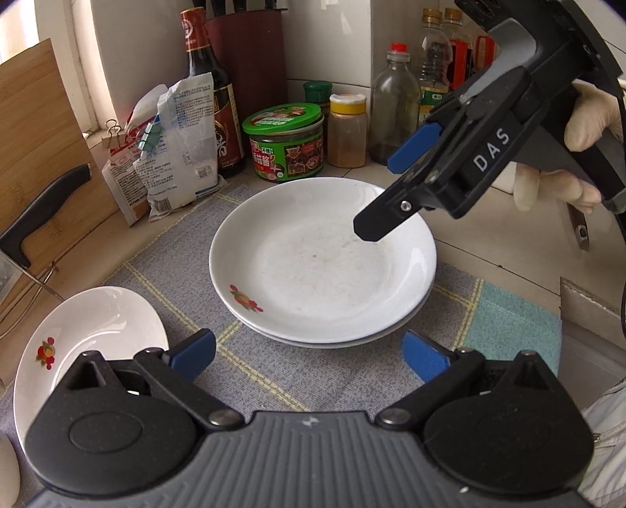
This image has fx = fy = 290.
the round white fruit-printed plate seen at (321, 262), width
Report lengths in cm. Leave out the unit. 17.0
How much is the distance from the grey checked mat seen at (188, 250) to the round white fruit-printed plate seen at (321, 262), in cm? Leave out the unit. 13.8
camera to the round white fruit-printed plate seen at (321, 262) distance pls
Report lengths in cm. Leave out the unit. 25.6
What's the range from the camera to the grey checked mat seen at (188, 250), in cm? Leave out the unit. 28.3
